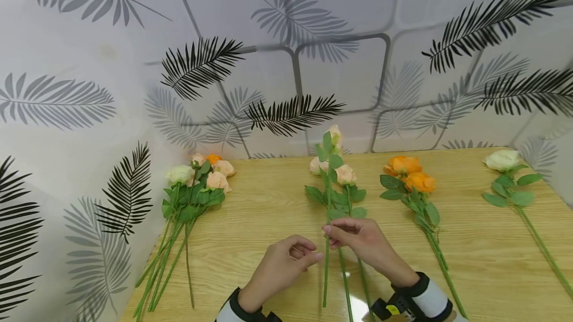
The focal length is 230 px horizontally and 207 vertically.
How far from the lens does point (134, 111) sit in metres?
0.563

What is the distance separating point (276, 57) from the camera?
50.0cm

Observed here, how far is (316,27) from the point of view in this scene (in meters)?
0.449

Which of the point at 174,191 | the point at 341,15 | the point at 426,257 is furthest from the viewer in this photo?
the point at 174,191

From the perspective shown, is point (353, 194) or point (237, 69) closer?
point (237, 69)

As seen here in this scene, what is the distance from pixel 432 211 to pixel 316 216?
0.274 metres

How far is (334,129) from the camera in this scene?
0.519 metres

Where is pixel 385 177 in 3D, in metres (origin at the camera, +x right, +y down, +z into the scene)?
(0.285, 0.052, 0.660)

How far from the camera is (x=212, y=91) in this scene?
1.928 feet

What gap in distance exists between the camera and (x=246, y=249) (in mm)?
569

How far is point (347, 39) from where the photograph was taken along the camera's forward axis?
1.514ft

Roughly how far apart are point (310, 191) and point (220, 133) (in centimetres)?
33.0

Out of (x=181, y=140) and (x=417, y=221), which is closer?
(x=417, y=221)

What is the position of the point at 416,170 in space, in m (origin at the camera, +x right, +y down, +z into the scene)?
(0.347, 0.028, 0.615)

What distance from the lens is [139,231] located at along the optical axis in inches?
21.30

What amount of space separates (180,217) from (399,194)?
60.4 centimetres

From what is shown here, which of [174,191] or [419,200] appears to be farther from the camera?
[174,191]

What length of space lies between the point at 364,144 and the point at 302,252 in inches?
16.55

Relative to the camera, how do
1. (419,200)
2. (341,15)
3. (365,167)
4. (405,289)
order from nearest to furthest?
1. (405,289)
2. (341,15)
3. (419,200)
4. (365,167)

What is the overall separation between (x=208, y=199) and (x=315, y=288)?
0.377 metres

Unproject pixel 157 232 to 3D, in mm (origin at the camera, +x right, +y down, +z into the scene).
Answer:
(-345, 210, 621)

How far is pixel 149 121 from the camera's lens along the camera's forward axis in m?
0.622

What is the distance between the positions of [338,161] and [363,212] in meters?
0.170
